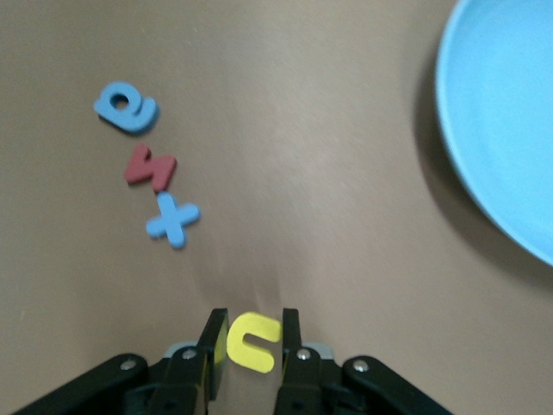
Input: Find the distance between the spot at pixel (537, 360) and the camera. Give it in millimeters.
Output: Roughly 179 mm
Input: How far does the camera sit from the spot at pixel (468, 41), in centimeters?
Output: Roughly 19.1 cm
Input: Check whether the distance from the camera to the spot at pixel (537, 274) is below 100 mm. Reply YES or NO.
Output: NO
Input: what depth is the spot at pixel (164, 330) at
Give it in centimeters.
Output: Roughly 18.0 cm
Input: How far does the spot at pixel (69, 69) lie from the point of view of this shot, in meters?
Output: Roughly 0.200 m
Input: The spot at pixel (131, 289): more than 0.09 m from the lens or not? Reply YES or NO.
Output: YES
